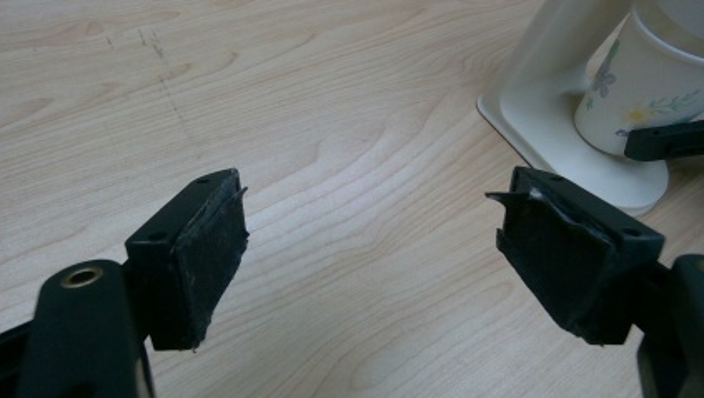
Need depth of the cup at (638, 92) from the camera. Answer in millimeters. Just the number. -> 210
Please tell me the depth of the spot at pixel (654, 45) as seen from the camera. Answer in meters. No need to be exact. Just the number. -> 0.19
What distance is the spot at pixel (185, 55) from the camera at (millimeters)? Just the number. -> 250
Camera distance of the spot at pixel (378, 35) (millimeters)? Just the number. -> 298
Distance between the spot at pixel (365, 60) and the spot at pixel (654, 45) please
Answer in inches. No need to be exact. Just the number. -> 7
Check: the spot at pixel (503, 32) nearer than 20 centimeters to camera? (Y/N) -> N
